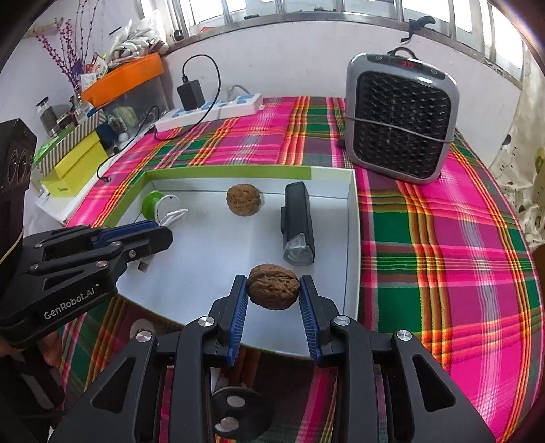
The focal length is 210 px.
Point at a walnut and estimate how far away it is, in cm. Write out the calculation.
Position in the image: (273, 286)
Endpoints: (248, 279), (297, 295)
Span in pixels = sqrt((297 - 248)**2 + (295 - 279)**2) = 52 px
Physical span ~ 2.8 cm
Depth = focal length * physical span / span in pixels = 210 * 2.8 / 52 = 11.3 cm
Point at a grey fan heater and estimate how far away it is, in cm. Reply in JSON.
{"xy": [402, 103], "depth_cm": 13.4}
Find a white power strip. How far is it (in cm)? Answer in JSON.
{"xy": [245, 105], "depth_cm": 34.6}
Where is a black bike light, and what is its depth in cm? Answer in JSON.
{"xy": [296, 222], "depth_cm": 14.7}
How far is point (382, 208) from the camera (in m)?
0.18
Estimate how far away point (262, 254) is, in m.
0.17
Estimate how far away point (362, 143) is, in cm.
18.5
